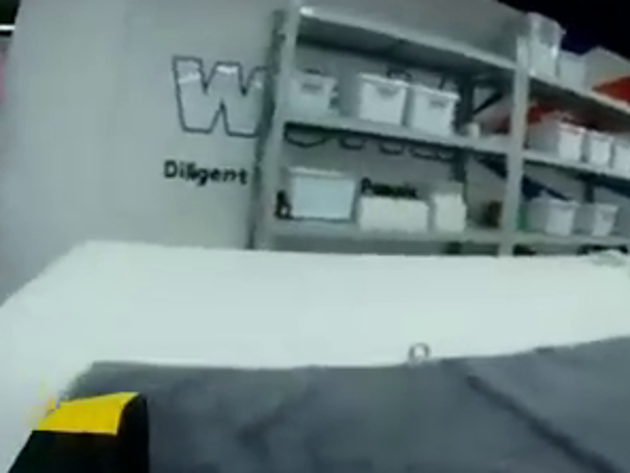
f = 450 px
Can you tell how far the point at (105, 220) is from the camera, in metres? About 2.538 m.
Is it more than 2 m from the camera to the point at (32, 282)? No
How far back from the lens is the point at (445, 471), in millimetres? The depth is 277 mm.
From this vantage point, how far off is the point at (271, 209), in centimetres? Maybe 238.1 cm.
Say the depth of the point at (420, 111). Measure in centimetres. About 243.7 cm from the camera.
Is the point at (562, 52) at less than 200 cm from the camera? No
